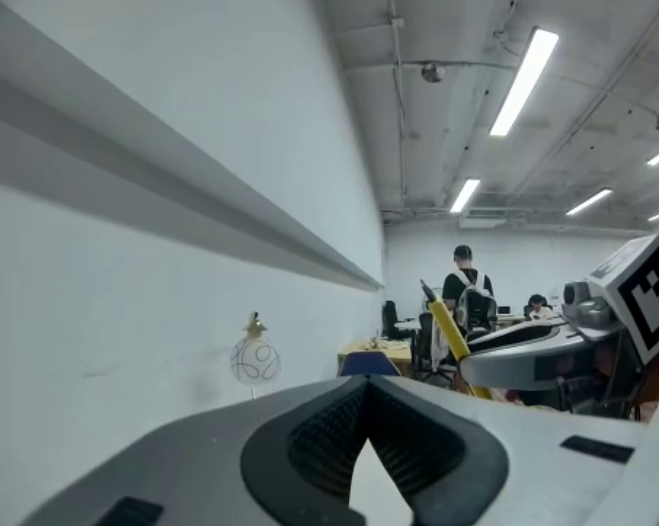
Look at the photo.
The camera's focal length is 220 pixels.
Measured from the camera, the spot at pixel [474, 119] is 2.1 m away.
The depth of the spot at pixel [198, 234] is 0.6 m.
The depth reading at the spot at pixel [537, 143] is 2.2 m.
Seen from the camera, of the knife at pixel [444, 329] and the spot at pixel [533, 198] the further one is the spot at pixel [533, 198].
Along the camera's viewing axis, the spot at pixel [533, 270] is 3.9 m out.
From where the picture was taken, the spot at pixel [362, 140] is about 2.5 m away.
